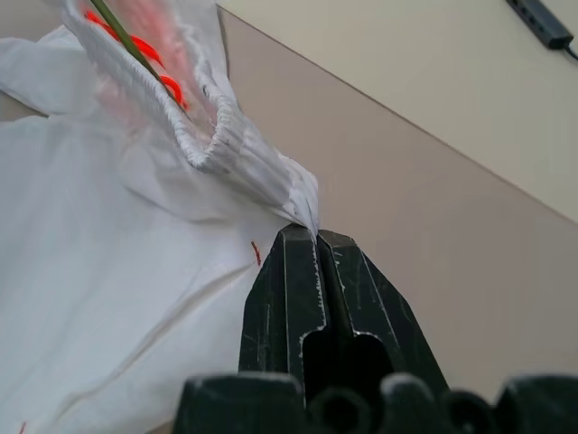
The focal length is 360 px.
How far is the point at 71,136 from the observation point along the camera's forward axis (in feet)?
0.801

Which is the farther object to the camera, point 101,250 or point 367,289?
point 101,250

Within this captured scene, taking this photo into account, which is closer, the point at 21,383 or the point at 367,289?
the point at 367,289

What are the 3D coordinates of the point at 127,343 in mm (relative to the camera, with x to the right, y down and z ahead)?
(-80, 66, 180)

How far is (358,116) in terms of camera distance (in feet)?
1.009

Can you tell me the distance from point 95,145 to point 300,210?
209 millimetres

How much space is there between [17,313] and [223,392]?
0.209 m

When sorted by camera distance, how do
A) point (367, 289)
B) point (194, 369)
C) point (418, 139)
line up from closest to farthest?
point (367, 289)
point (194, 369)
point (418, 139)

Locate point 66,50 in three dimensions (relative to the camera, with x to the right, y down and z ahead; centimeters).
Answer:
(-16.9, -12.7, 27.5)

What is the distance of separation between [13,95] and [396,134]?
1.010 ft

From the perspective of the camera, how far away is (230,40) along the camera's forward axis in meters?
0.349

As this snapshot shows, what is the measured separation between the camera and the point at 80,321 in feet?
0.625

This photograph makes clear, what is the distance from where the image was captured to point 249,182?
0.086 m

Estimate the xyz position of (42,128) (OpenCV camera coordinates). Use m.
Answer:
(-0.168, -0.059, 0.247)

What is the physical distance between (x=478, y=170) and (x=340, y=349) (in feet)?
0.895

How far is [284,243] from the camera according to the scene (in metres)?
0.076

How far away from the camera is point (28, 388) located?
0.180 metres

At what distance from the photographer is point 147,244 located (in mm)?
211

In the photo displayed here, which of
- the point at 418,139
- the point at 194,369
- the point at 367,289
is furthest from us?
the point at 418,139

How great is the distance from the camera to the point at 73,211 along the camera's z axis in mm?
223

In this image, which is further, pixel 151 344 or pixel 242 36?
pixel 242 36

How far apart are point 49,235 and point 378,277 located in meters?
0.220

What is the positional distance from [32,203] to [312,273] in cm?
22.9
